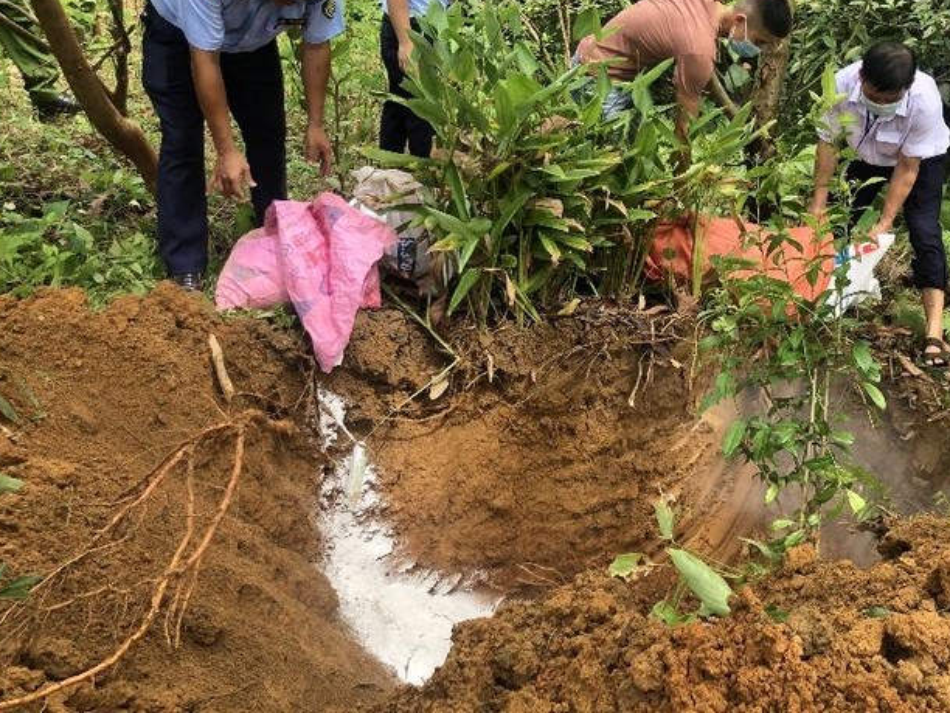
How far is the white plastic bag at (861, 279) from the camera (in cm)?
342.0
